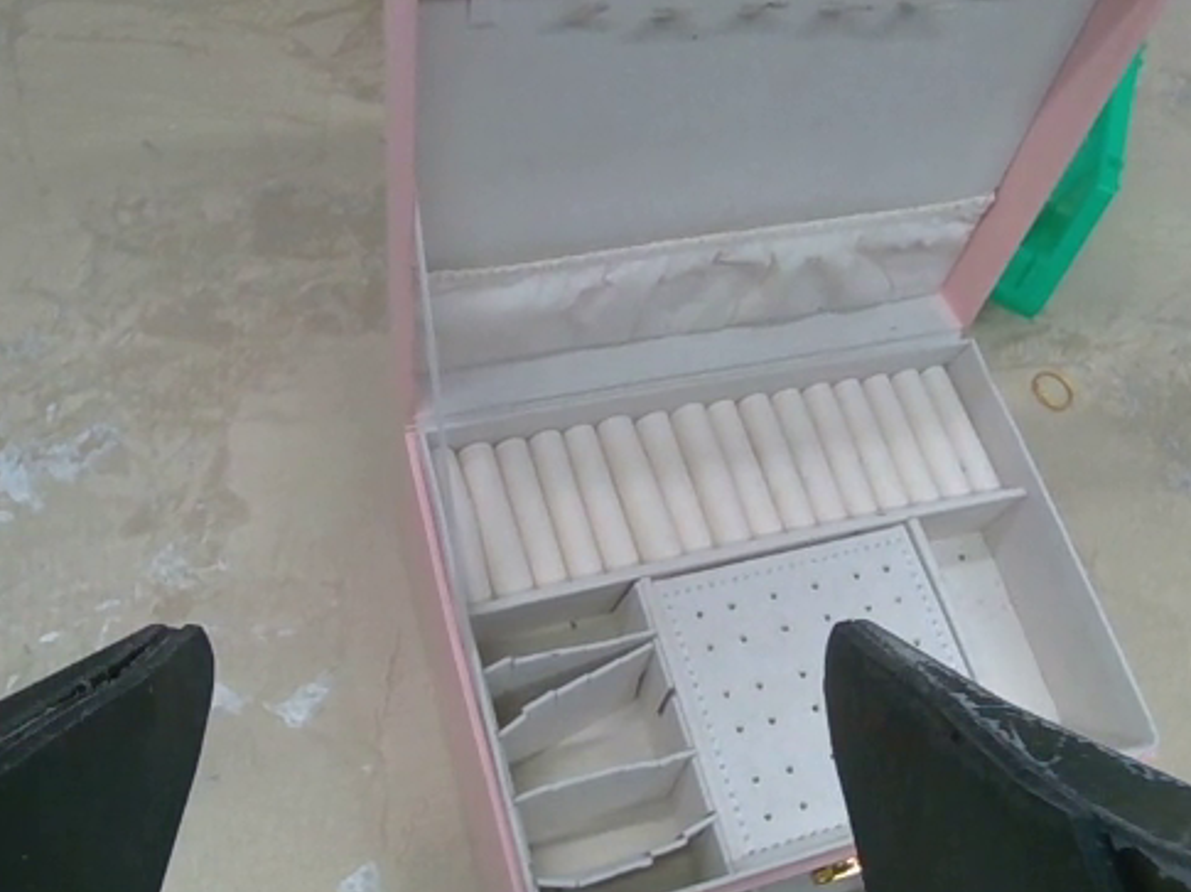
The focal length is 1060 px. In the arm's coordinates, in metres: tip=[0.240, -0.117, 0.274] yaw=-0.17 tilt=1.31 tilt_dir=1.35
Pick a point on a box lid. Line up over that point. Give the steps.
Box lid: at (745, 114)
Where the gripper would land: (412, 863)
Gap right in the image ≈ 0.076 m
Gap up in the image ≈ 0.195 m
Image right, in the arm's axes = (cos(yaw), sin(yaw)) = (cos(-0.17), sin(-0.17)) = (0.986, -0.169)
Image up, in the arm's axes = (-sin(yaw), cos(yaw)) = (0.169, 0.986)
Move = gap right * image right + gap up * image up = 0.076 * (0.986, -0.169) + 0.195 * (0.169, 0.986) = (0.108, 0.179) m
New position = tip + move = (0.240, -0.117) + (0.108, 0.179) = (0.348, 0.062) m
Distance to move = sqrt(0.108^2 + 0.179^2) = 0.209 m
Already lined up (within 0.02 m)? 0.209 >= 0.02, so no
